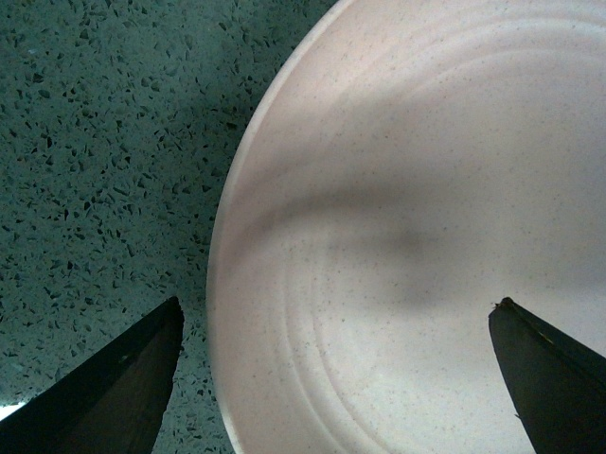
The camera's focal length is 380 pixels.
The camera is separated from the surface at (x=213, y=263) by 96 mm.
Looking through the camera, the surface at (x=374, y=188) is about 130 mm away.
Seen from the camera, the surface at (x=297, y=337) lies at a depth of 124 mm.
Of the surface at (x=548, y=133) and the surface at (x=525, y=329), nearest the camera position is the surface at (x=525, y=329).
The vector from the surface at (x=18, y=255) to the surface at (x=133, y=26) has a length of 82 mm.
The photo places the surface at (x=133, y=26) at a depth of 120 mm.
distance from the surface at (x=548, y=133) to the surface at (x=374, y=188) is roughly 69 mm
